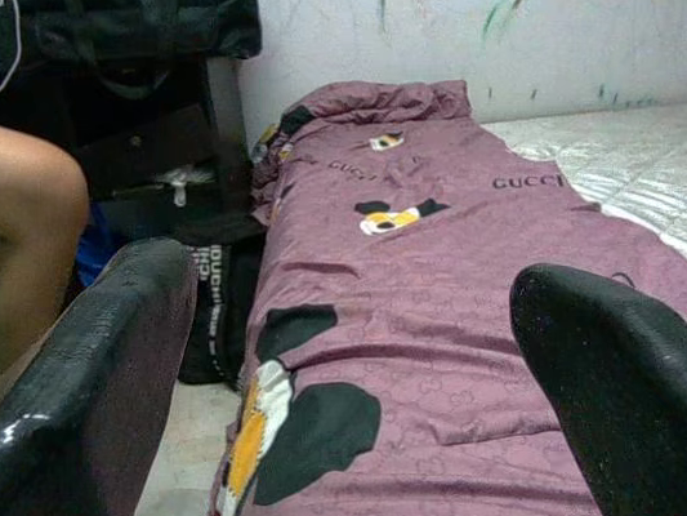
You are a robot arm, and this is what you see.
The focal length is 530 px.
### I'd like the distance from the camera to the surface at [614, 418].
The surface at [614, 418] sits about 3in away.

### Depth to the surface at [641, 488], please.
Roughly 3in from the viewpoint.

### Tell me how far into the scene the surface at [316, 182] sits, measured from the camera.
It's about 36in away.

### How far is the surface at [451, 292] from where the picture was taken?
19in, roughly.

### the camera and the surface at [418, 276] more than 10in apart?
yep

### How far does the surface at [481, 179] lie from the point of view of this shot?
That's 33in.

